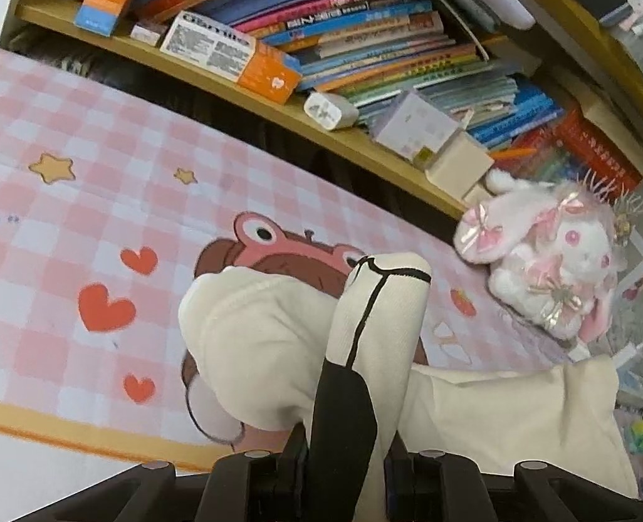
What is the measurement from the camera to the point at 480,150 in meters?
0.53

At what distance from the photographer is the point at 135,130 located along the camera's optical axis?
36.6 centimetres

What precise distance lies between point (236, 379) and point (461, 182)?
0.47 meters

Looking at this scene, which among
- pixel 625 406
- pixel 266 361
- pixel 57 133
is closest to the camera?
pixel 266 361

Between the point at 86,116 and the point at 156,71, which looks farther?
the point at 156,71

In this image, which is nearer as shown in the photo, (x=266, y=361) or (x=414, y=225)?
(x=266, y=361)

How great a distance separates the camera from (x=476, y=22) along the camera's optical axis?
1.406 feet

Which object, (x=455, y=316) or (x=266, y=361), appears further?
(x=455, y=316)

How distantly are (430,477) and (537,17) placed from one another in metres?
0.59

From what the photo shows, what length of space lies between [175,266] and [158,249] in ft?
0.05

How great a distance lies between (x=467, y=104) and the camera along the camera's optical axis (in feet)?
1.75

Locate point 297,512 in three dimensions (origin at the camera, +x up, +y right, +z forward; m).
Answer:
(-0.058, -0.006, 0.097)

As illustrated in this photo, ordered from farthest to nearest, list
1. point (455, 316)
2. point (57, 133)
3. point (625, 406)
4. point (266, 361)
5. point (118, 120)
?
point (625, 406), point (455, 316), point (118, 120), point (57, 133), point (266, 361)

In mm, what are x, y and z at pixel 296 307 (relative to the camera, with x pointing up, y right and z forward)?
(-16, -9, 164)

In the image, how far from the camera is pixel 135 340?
9.02 inches

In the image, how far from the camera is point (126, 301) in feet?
0.80

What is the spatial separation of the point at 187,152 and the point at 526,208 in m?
0.37

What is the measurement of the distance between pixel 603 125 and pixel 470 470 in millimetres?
625

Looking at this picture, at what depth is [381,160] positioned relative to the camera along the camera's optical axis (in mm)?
516

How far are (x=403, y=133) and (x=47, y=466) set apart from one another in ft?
1.60

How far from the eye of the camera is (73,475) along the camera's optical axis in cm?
15.9

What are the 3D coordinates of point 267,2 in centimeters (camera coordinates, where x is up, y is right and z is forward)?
(27.6, -6.0, 44.1)

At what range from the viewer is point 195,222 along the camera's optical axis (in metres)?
0.33
